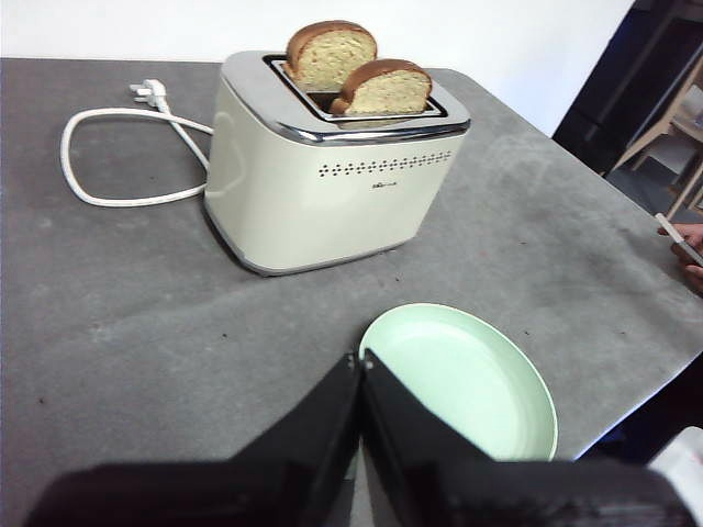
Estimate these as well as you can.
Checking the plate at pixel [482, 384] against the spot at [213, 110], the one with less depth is the plate at pixel [482, 384].
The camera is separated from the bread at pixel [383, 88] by 446 millimeters.
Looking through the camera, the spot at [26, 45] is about 673 millimeters away.
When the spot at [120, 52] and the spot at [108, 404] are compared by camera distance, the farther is the spot at [120, 52].
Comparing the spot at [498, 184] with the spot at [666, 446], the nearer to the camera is the spot at [666, 446].
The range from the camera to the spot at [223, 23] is 812 millimeters.
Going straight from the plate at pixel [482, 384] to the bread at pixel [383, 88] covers 302 millimeters.
